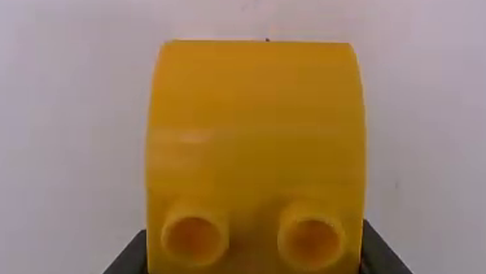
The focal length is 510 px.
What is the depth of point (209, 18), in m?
0.14
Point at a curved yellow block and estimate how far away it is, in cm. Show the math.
Pixel: (255, 140)
Edge pixels: (148, 208), (363, 208)
Span in pixels = 363 - 148 = 215 px
Real span: about 3.2 cm
Depth = focal length * real span / span in pixels = 510 * 3.2 / 215 = 7.6 cm
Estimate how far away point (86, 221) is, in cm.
14.8
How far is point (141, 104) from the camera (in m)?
0.14
